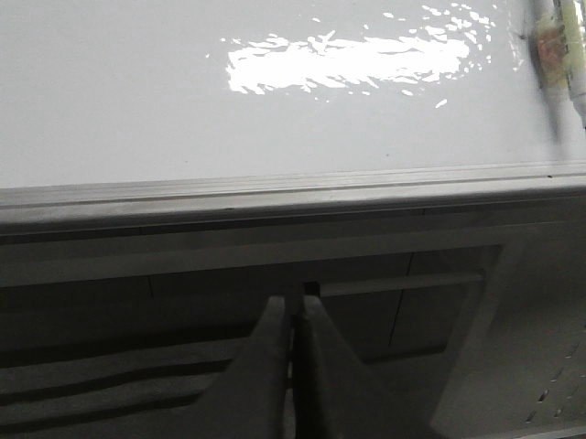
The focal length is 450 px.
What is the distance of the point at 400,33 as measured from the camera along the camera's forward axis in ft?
0.891

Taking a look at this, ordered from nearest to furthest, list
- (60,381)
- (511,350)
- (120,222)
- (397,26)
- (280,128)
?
(120,222)
(280,128)
(397,26)
(60,381)
(511,350)

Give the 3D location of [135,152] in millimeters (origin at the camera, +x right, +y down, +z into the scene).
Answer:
(-81, -25, 233)

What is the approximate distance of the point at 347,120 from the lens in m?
0.256

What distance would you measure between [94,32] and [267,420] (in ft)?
0.774

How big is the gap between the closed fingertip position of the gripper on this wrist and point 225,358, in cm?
26.9

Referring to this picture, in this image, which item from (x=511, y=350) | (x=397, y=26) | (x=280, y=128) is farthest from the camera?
(x=511, y=350)

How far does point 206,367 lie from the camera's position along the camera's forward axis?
1.220ft

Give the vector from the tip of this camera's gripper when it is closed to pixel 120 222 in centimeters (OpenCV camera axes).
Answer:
(-8.4, -2.3, 10.5)

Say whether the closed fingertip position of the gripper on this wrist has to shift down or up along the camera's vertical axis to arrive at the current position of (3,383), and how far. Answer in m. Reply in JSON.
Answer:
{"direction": "down", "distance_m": 0.101}

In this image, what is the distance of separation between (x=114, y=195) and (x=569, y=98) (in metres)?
0.271

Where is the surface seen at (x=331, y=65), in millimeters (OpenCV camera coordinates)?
(22, -78, 260)

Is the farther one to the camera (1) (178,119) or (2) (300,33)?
(2) (300,33)

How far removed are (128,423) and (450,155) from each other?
1.165 ft

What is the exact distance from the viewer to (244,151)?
24.3 centimetres

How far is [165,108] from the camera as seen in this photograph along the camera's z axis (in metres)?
0.240

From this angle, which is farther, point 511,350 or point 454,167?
point 511,350

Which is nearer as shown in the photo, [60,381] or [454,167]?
[454,167]

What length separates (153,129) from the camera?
9.33 inches

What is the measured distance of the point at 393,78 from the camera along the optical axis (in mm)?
265

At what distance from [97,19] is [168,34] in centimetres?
3.7

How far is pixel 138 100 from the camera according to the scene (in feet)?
0.782

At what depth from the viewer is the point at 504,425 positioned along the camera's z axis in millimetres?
570

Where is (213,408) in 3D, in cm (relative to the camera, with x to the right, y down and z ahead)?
(-1.2, 3.0, 6.7)

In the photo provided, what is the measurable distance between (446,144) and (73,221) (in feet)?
0.665

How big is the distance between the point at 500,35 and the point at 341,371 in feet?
0.890

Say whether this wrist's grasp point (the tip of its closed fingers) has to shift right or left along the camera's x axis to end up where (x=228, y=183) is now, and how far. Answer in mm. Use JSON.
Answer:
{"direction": "left", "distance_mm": 34}
